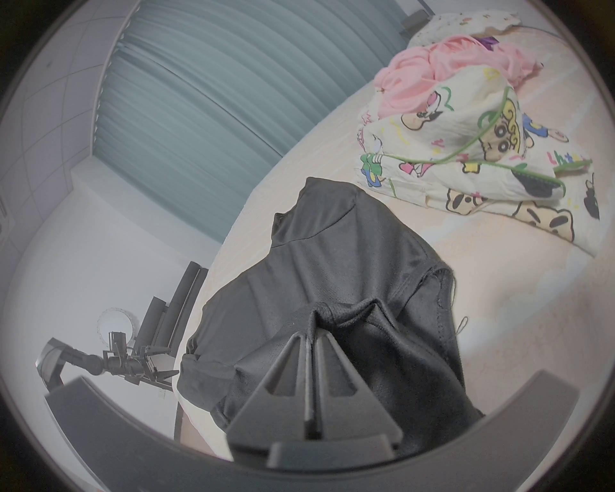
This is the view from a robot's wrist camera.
> What is the true 3D distance from the spot at pixel (317, 199) to the spot at pixel (277, 296)? Give it in millimeters. Format: JSON
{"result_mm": 164}
> If I'm looking through this camera, how far away is the spot at pixel (197, 233)? Give it in millimeters. Format: JSON
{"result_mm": 2151}
> From this vantage point, how far off is the spot at pixel (191, 132)? Give it in millimeters. Format: JSON
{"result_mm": 1228}
> Work out how far the spot at pixel (283, 163) is from the camera's viewpoint. Give it in millimeters. Format: JSON
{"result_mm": 928}
> Can you measure the spot at pixel (416, 232) to the spot at pixel (283, 163)? Give it in millimeters. Format: JSON
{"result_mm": 969}
